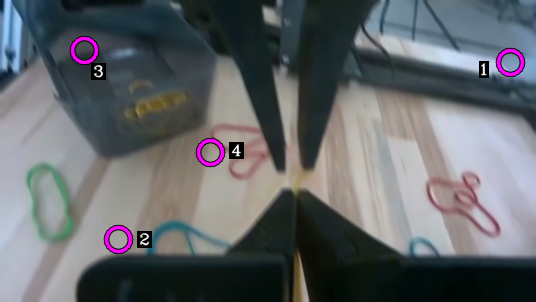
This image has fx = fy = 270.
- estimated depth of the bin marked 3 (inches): 13.8
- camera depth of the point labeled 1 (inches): 104.7
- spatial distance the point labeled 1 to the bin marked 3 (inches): 141.0
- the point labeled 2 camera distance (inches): 8.8
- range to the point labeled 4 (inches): 11.6
